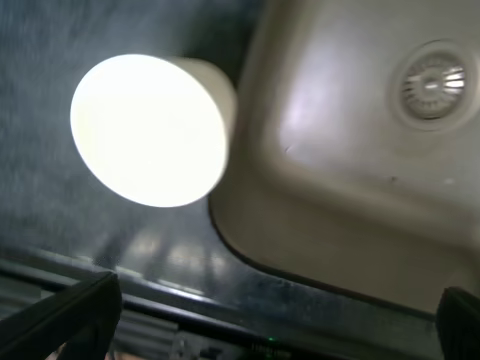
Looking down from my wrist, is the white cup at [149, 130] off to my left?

yes

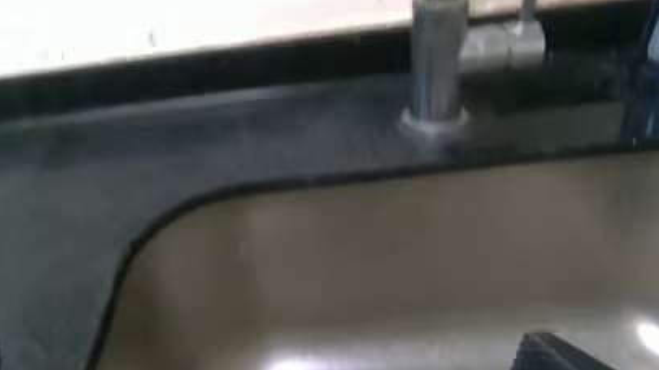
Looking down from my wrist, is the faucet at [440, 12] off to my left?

no

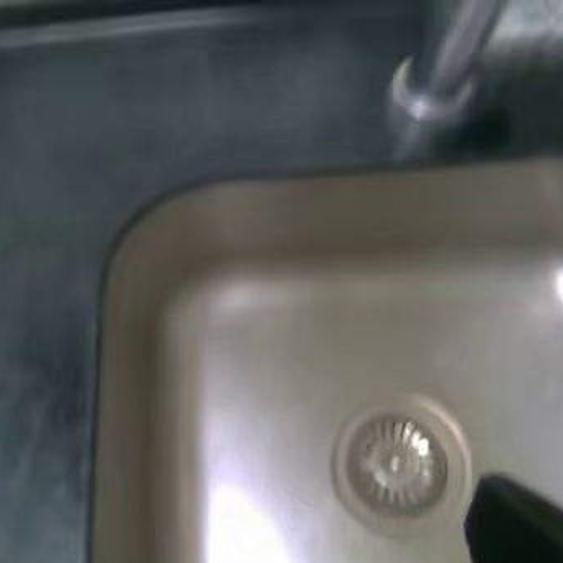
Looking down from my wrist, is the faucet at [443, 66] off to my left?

no

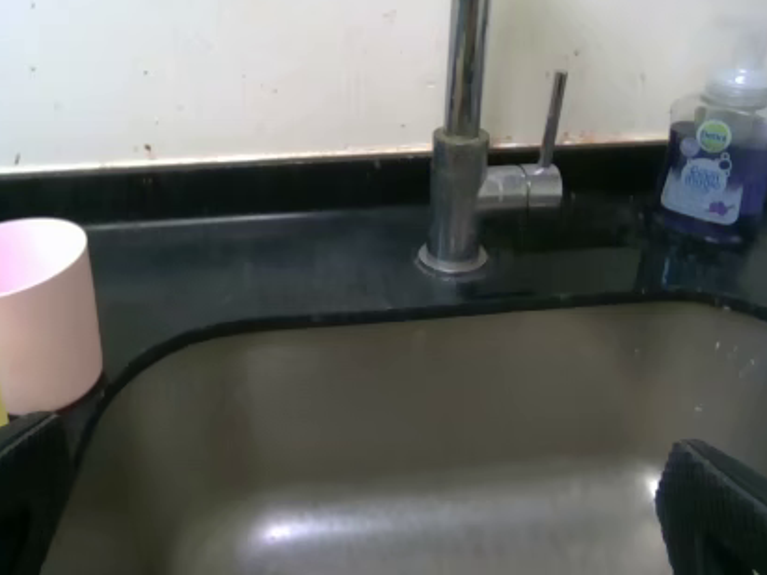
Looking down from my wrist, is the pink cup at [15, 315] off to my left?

yes

